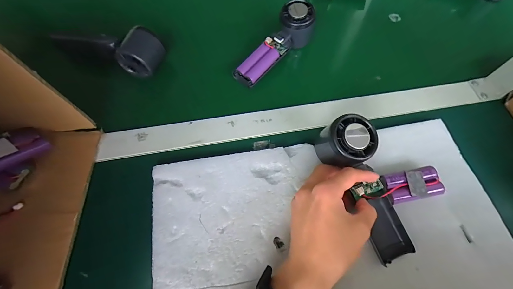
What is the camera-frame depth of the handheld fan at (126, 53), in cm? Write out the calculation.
Edges: (51, 34), (154, 72)
True size across the view ≈ 16.4 cm
Size in pixels = √((154 - 51)² + (72 - 34)²) = 110 px
Focal length ≈ 240 px
Distance = focal length · true size / size in pixels = 240 · 16.4 / 110 = 35.8 cm
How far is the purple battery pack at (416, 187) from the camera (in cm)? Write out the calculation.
Edges: (388, 197), (444, 185)
True size across the view ≈ 6.9 cm
Size in pixels = √((444 - 388)² + (197 - 185)²) = 57 px
Distance = focal length · true size / size in pixels = 240 · 6.9 / 57 = 29.1 cm
